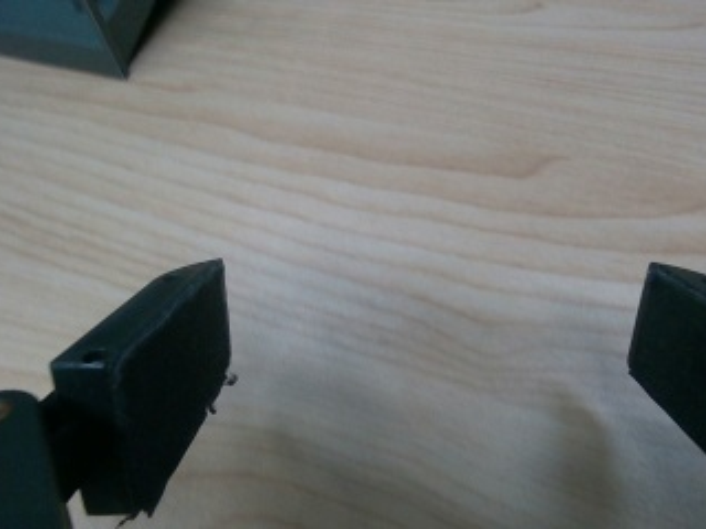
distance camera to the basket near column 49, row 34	189 millimeters
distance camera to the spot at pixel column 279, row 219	148 millimeters
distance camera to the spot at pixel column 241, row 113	176 millimeters
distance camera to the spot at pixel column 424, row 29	200 millimeters
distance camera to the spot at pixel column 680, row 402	77 millimeters
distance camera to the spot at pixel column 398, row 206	148 millimeters
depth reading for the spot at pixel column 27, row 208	157 millimeters
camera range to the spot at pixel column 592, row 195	145 millimeters
